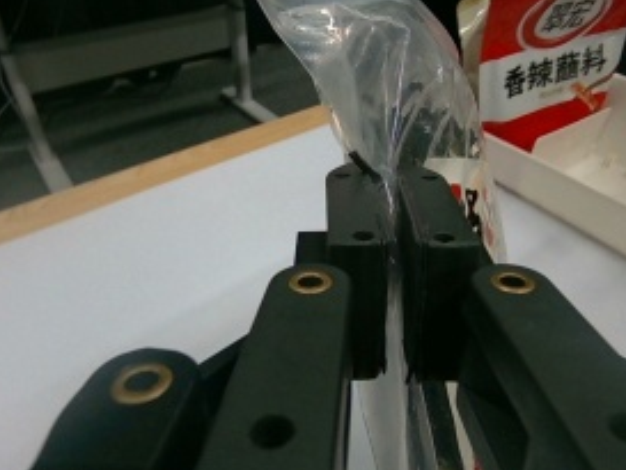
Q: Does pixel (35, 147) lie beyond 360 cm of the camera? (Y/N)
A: N
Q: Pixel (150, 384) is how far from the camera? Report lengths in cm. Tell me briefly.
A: Seen from the camera, pixel (150, 384) lies at a depth of 6 cm.
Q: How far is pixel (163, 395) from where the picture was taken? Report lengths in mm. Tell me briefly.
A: The range from the camera to pixel (163, 395) is 59 mm.
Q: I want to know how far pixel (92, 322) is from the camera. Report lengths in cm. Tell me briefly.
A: Pixel (92, 322) appears at a camera distance of 35 cm.
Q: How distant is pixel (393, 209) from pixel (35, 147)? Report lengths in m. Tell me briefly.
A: A string stretched from pixel (35, 147) to pixel (393, 209) would measure 1.80 m.
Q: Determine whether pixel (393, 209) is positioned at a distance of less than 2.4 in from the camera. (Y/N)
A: N
